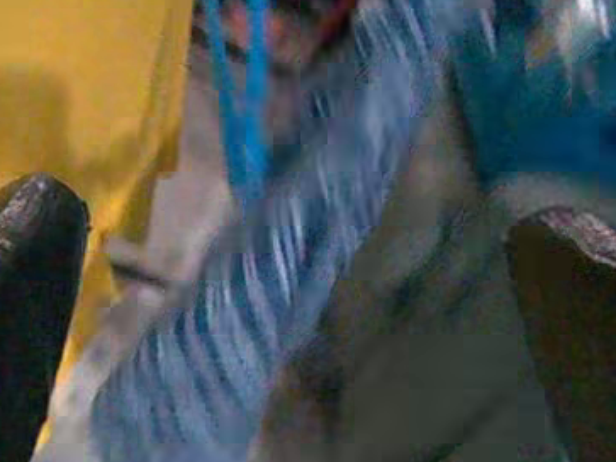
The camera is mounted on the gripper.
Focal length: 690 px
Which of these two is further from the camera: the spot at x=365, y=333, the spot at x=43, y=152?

Probably the spot at x=365, y=333.

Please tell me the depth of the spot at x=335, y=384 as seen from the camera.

1.004 m, roughly.

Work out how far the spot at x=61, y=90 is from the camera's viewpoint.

Estimated at 0.543 m.

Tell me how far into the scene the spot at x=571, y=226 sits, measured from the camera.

Its depth is about 0.100 m.

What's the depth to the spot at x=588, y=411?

Roughly 0.089 m.

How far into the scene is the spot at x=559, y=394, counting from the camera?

Maybe 0.096 m.

